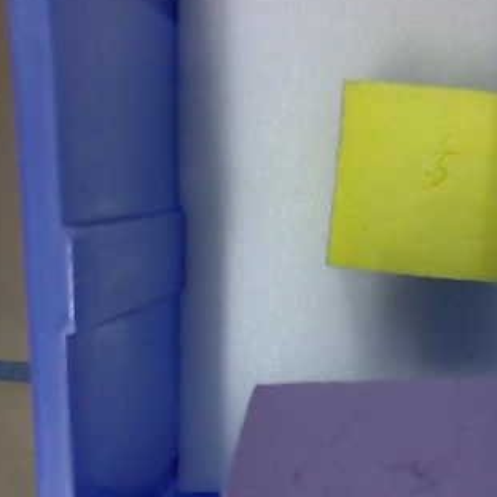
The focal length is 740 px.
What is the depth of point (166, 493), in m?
0.303
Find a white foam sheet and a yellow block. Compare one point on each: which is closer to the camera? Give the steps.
White foam sheet: pixel (284, 16), depth ≈ 28.0 cm
Yellow block: pixel (432, 156), depth ≈ 23.2 cm
Depths: 23.2 < 28.0
Closer to the camera: yellow block
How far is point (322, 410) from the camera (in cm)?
12.4
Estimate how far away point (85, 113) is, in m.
0.206
